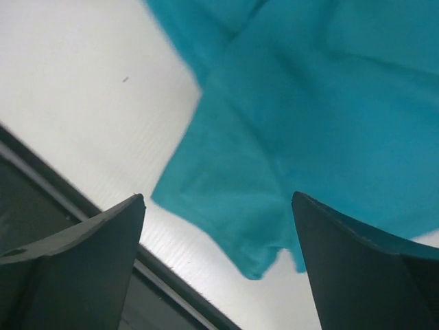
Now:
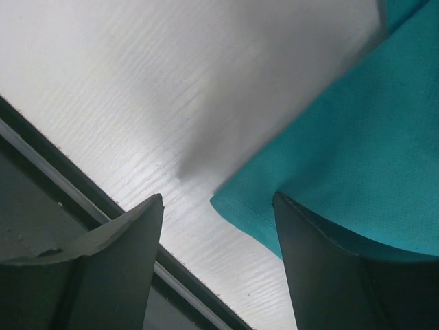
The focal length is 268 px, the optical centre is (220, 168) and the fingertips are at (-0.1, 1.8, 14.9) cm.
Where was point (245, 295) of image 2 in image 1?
[187, 263]
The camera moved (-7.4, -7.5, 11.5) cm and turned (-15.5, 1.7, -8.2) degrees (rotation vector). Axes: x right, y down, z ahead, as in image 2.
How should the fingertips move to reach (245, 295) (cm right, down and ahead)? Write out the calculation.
Match in image 1: (187, 263)
Lens distortion: small
Corrected for the turn = (187, 263) rotated by (15.5, -1.7, 8.2) degrees = (173, 181)
Shift in y = 181 - 295 = -114 px
Pixels from centre = 181 - 168 = 13 px
Depth = (focal length * move down - pixels from centre * move ahead) / shift = (268 * (-7.5) - 13 * 11.5) / (-114) = (-2010 - 149.5) / (-114) = -2159.5 / (-114) = 18.9 cm
Right of the camera = (x - centre x) * depth / focal length = (245 - 220) * 18.9 / 268 = 1.8 cm
Down from the camera = (y - centre y) * depth / focal length = (295 - 168) * 18.9 / 268 = 9.0 cm
From the fingertips = (right, down, depth) - fingertips = (1.8, 9.0, 18.9) - (-0.1, 1.8, 14.9) = (1.9, 7.2, 4.0) cm
Would closing now pinch that exact spot? no
